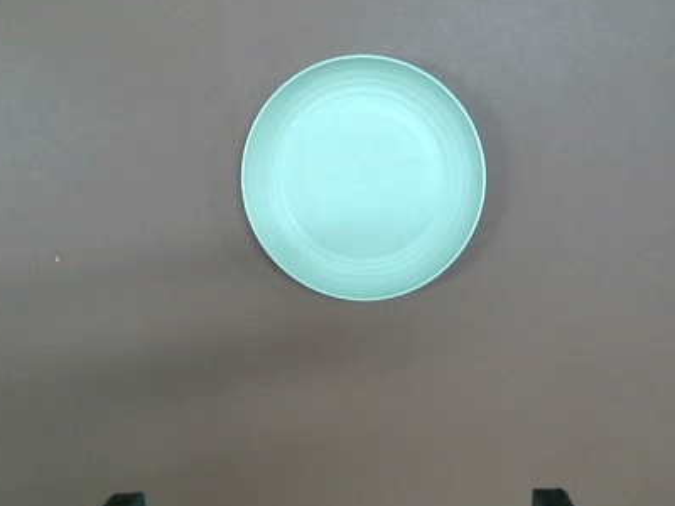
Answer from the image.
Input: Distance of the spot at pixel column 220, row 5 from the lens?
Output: 60.2cm
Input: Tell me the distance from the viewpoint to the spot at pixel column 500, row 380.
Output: 64.2cm
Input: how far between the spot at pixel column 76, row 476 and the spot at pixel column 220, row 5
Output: 50.5cm
